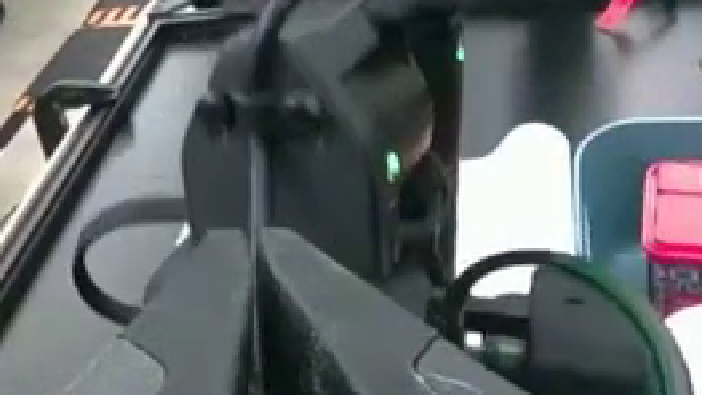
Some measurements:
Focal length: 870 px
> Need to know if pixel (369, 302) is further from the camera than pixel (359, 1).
No.
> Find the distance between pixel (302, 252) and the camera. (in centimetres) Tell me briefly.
Roughly 9.8 centimetres from the viewpoint.
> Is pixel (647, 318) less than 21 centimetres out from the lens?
No.
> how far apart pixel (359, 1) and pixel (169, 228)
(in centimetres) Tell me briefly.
Around 38.3 centimetres, point to point.
